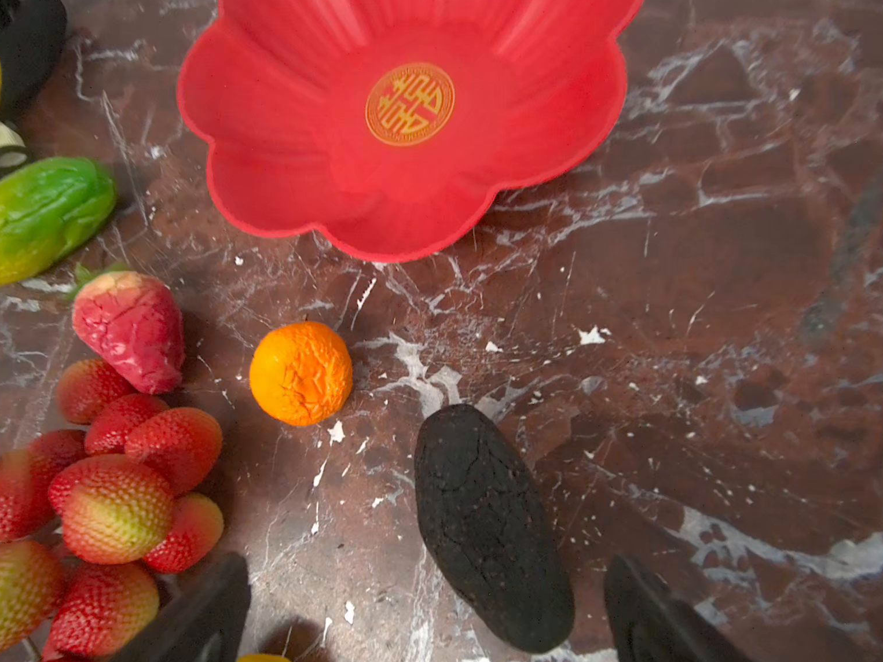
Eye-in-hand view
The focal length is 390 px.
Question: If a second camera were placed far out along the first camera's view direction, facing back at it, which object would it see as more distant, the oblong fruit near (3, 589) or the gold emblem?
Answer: The oblong fruit

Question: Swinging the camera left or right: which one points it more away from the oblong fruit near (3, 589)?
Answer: Right

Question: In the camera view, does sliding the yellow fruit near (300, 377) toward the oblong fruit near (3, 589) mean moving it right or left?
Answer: Left

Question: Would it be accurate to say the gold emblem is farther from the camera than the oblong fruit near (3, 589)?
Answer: Yes

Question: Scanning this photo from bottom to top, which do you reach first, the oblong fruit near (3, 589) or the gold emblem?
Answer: The oblong fruit

